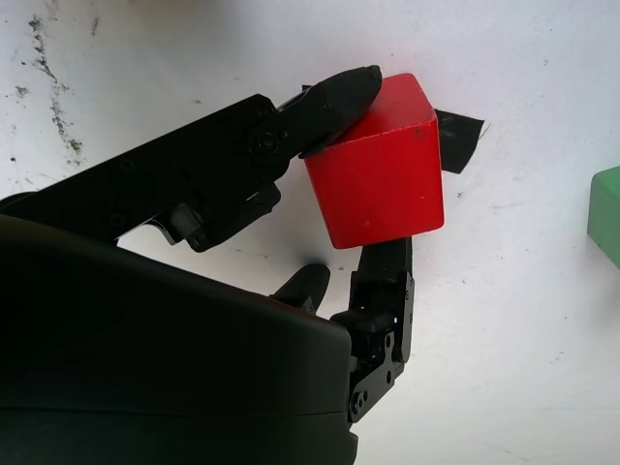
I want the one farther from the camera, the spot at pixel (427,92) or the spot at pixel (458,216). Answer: spot at pixel (458,216)
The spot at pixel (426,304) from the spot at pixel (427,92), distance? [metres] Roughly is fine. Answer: 0.15
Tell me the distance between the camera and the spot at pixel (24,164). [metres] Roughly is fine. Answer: 0.18
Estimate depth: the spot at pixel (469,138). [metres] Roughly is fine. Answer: 0.18
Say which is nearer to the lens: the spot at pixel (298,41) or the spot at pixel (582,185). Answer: spot at pixel (298,41)
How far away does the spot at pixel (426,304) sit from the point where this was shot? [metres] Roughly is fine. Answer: 0.27
